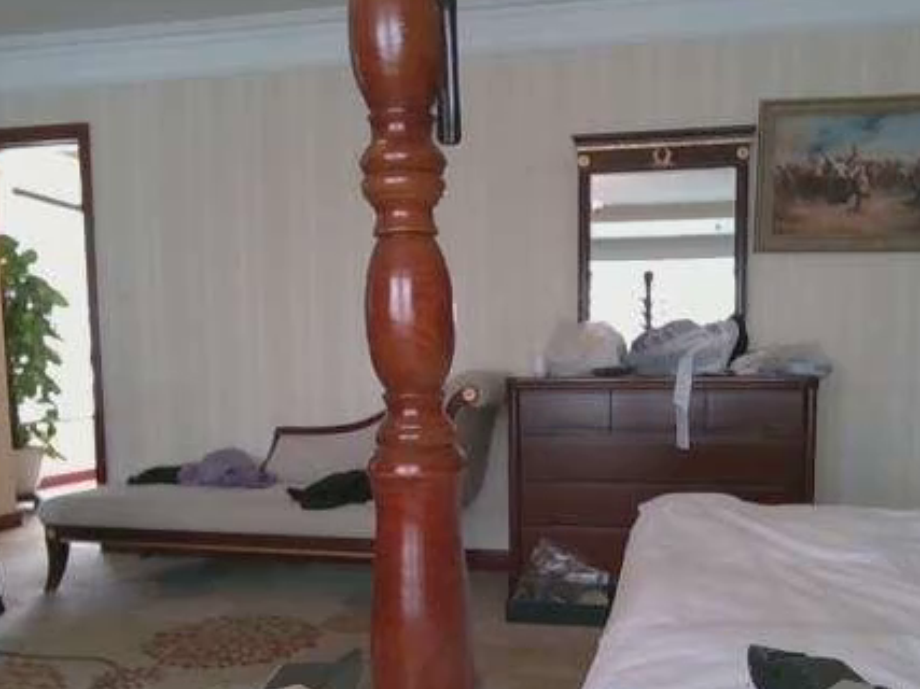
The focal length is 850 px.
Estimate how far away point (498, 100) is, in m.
3.705
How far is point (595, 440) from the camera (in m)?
3.289
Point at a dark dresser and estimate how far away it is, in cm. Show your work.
Position in the image: (591, 442)
Edge pixels: (511, 477), (813, 471)
Size in the image = sqrt((813 - 511)^2 + (477 - 471)^2) = 302 px
Physical size: about 114.0 cm
Depth = focal length * physical size / size in the image = 850 * 114.0 / 302 = 320.9 cm
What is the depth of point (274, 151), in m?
3.922
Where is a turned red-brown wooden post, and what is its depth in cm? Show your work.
Position in the image: (419, 636)
Edge pixels: (368, 343), (452, 339)
Size in the image = sqrt((452 - 368)^2 + (343 - 339)^2) = 84 px
Physical size: about 7.2 cm
Depth = focal length * physical size / size in the image = 850 * 7.2 / 84 = 72.9 cm
